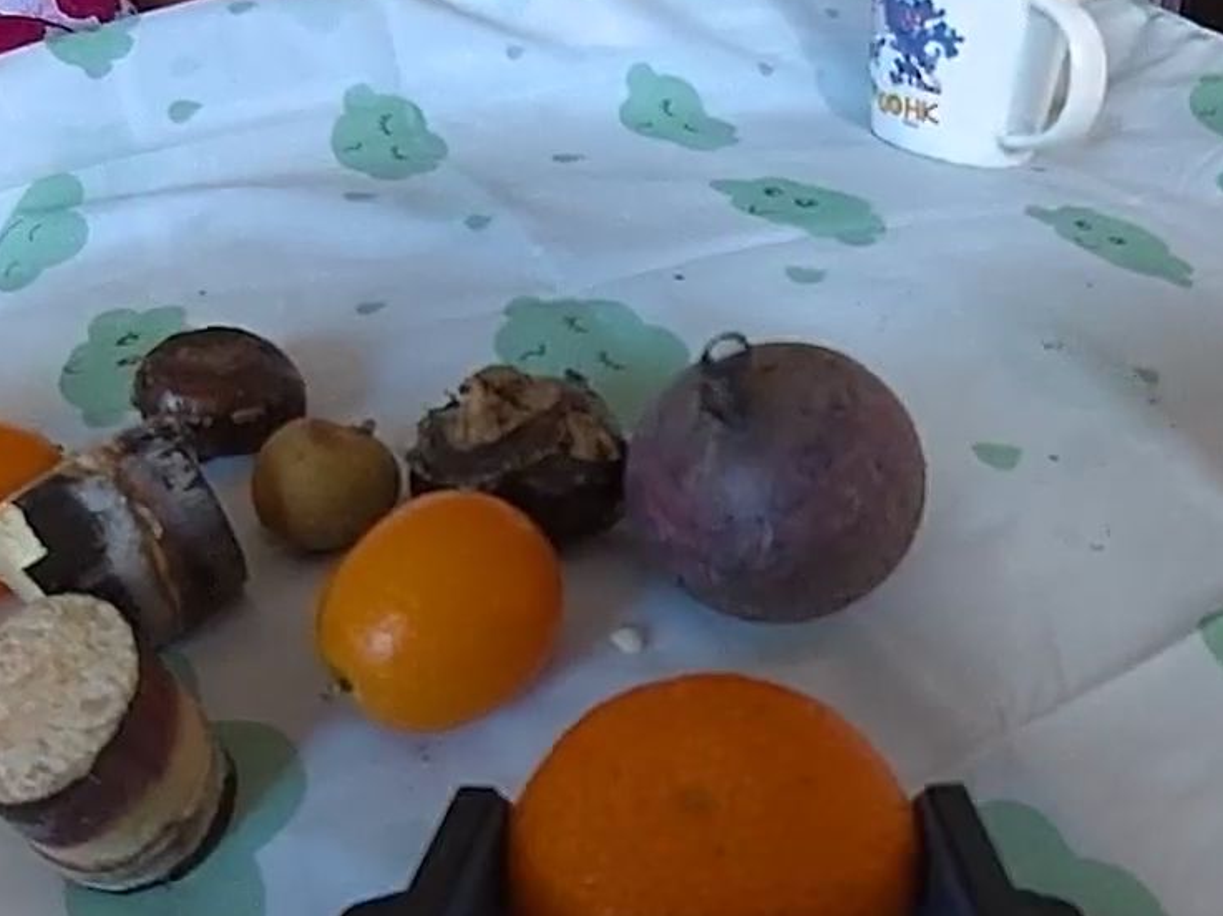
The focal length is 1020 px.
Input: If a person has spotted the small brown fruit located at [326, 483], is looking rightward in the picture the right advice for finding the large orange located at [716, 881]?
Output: Yes.
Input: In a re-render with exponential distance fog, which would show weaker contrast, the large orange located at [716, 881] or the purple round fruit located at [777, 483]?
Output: The purple round fruit.
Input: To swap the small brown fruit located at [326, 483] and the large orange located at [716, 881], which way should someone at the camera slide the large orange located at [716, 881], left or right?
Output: Left.
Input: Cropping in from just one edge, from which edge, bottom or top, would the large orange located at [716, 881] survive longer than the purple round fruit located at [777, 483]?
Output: Top.
